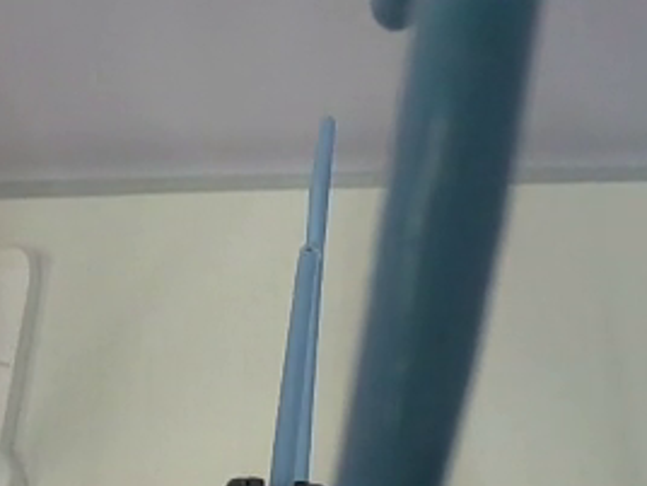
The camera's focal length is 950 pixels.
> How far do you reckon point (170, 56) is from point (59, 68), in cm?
Approximately 8.0 cm.
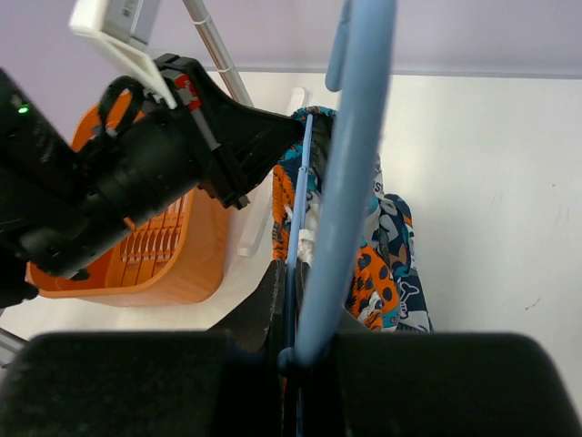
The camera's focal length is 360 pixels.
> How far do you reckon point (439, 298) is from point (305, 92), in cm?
Approximately 47.7 cm.
